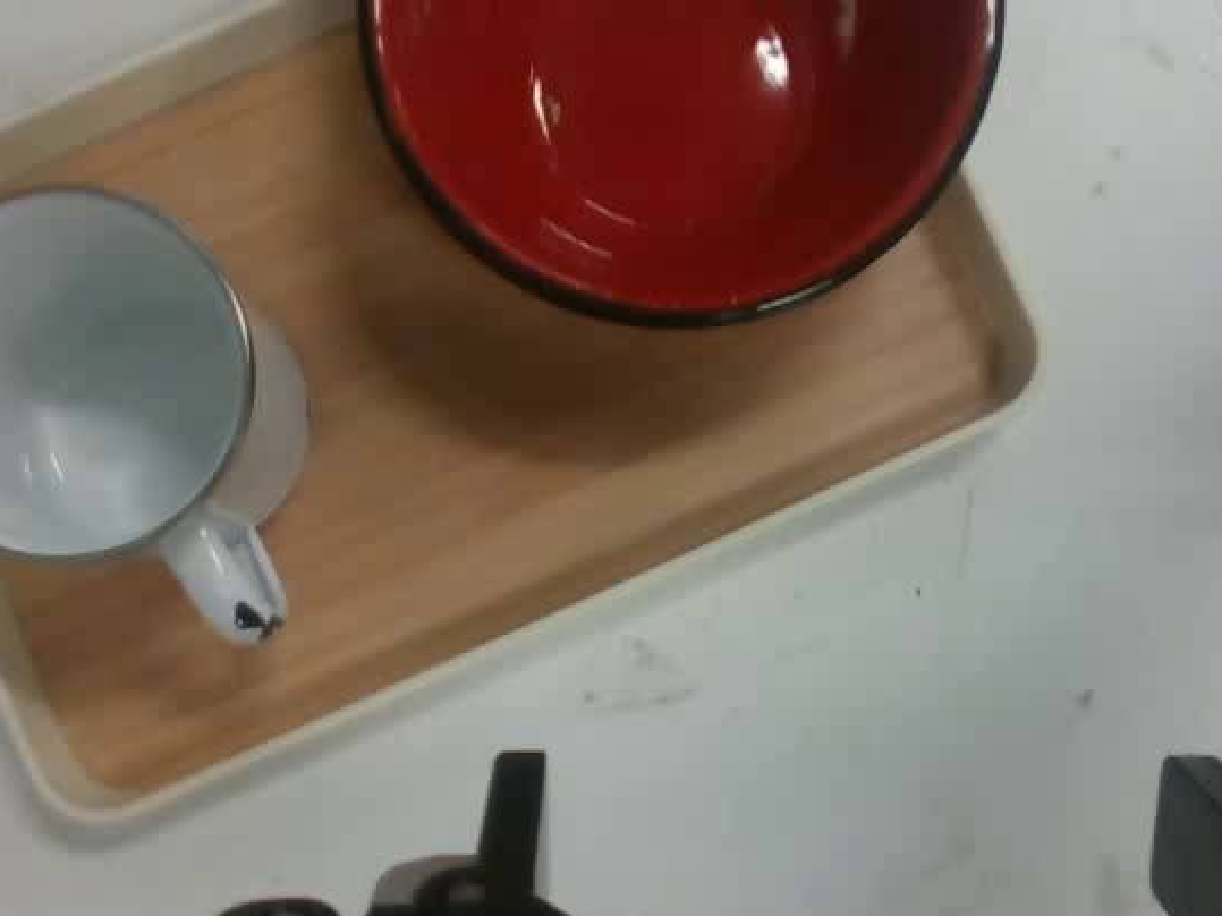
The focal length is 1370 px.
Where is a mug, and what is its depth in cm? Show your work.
Location: (69, 377)
Endpoints: (52, 557), (180, 232)
Size in pixels = sqrt((180 - 52)**2 + (557 - 232)**2) = 349 px
Real size ~ 8.0 cm
Distance = focal length * real size / size in pixels = 1370 * 8.0 / 349 = 31.4 cm
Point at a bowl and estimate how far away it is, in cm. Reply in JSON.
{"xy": [683, 134], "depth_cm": 39.8}
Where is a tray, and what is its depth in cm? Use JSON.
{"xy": [567, 497], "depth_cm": 39.7}
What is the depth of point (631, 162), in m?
0.398
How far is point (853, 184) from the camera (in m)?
0.376
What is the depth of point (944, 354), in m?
0.400
